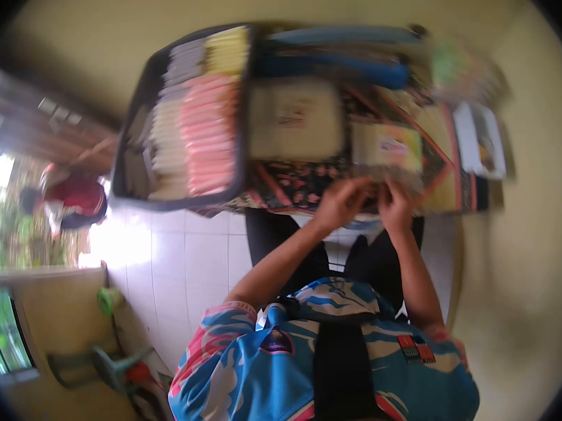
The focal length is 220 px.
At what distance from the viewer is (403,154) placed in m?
0.42

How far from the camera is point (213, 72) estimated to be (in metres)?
0.41

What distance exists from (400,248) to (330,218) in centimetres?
17.1

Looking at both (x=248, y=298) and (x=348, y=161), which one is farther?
(x=348, y=161)

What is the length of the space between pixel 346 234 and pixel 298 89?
817 millimetres

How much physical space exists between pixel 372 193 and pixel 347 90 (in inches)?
10.92

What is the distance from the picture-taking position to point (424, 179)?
434 mm

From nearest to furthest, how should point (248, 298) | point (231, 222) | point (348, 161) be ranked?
point (248, 298) < point (348, 161) < point (231, 222)

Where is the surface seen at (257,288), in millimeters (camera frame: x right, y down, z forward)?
(-48, 156, 411)

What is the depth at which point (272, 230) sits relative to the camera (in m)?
0.74

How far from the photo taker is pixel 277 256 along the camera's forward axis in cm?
43.1

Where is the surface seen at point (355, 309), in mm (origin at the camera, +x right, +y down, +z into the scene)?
(142, 187, 363)

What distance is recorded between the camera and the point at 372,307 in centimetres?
40.1

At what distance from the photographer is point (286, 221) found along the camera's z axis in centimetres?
82.1

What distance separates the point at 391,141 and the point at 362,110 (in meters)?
0.12

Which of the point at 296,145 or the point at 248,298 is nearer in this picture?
the point at 248,298

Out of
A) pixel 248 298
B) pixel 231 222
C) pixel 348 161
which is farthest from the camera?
pixel 231 222

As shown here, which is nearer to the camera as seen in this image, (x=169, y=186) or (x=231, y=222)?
(x=169, y=186)

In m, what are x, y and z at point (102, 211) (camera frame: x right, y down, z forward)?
(-1.393, 0.004, 1.258)

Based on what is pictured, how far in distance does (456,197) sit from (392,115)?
0.28 metres

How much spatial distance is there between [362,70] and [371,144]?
21.2 centimetres

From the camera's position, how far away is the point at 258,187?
0.49 m

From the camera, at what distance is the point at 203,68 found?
0.42 meters
